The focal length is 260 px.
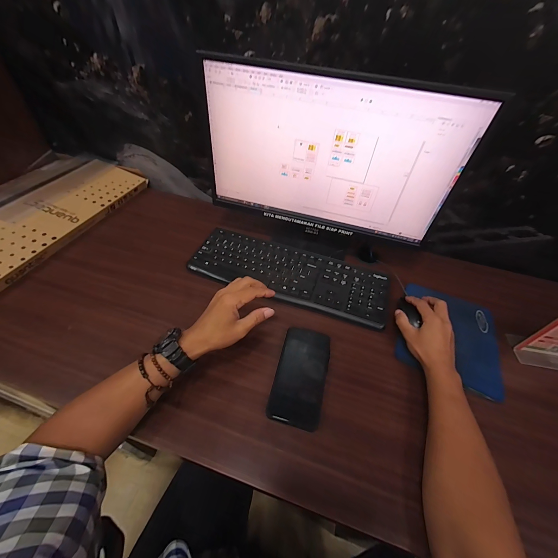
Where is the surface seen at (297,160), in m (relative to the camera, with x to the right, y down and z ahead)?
(0.037, -0.239, 0.519)

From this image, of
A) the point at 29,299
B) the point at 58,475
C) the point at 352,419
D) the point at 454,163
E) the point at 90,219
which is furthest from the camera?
the point at 90,219

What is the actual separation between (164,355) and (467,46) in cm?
70.0

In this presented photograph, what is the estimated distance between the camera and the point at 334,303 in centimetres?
52.4

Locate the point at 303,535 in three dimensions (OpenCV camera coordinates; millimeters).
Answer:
(81, 853, 857)

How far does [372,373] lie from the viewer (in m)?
0.447

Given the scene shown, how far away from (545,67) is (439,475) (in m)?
0.649

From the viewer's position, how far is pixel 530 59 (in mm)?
426

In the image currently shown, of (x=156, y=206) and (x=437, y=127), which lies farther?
(x=156, y=206)

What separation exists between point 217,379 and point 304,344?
160 millimetres

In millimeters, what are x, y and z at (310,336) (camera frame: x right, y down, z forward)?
(59, 106, 477)

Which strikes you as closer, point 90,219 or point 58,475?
point 58,475

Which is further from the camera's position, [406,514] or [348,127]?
[348,127]

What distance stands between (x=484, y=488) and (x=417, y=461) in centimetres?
8.0

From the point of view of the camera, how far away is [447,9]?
41.9cm

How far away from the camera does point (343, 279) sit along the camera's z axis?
561mm

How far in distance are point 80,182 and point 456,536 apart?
1039 mm

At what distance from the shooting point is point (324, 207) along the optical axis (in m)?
0.564

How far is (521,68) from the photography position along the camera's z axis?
0.436 m

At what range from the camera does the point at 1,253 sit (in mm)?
542

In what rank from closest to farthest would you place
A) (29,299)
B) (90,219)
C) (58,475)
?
(58,475) → (29,299) → (90,219)

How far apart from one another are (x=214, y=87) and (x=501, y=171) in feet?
1.977

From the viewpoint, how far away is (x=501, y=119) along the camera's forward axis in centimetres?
48.7
